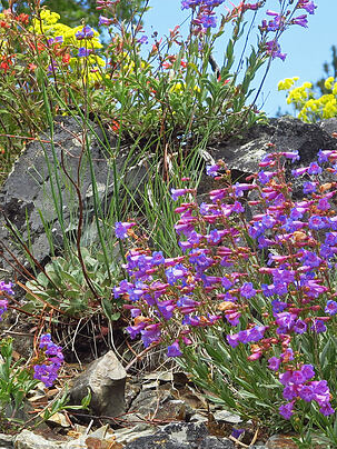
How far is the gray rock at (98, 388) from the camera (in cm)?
422.3
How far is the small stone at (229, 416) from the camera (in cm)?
393.2
